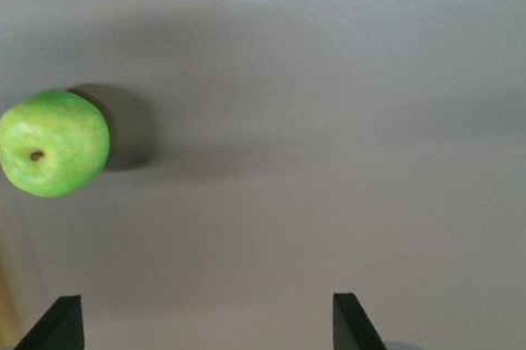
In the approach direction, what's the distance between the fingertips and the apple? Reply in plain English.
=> About 14.4cm, forward only.
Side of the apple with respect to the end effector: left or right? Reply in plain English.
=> Hmm, left.
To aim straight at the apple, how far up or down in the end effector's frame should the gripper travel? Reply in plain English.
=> Jog 5.1cm up.
